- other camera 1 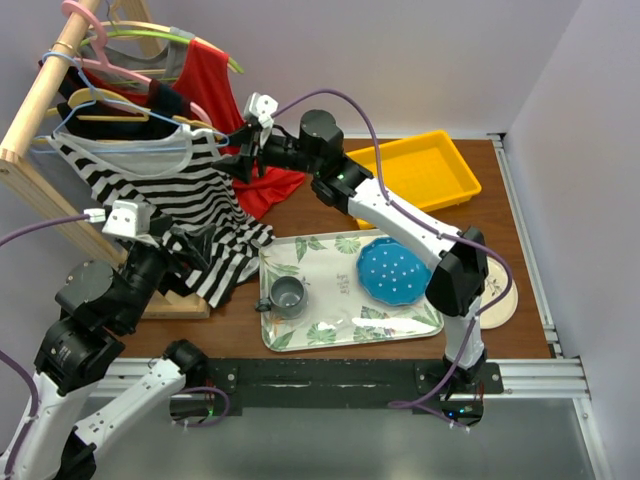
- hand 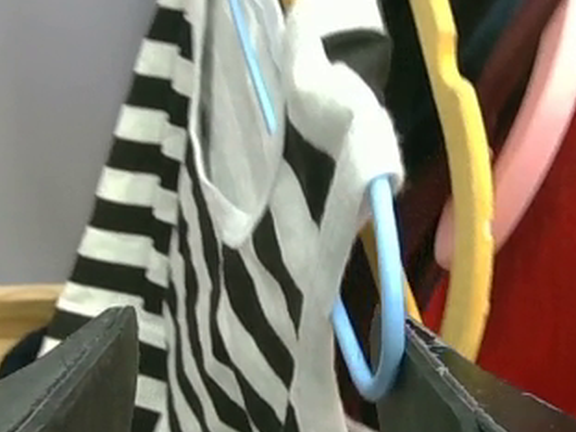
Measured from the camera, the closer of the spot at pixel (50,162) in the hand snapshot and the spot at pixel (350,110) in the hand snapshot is the spot at pixel (350,110) in the hand snapshot.
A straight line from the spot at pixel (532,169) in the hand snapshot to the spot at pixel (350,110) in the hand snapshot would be 5.0 centimetres long.
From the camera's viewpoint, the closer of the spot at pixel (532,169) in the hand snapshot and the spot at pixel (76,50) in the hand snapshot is the spot at pixel (532,169) in the hand snapshot.
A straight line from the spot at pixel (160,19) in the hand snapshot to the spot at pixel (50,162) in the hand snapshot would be 23.2 centimetres long.
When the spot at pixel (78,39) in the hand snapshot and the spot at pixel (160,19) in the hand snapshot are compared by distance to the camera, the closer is the spot at pixel (160,19) in the hand snapshot.
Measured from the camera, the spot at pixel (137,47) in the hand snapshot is 53.1 centimetres away.
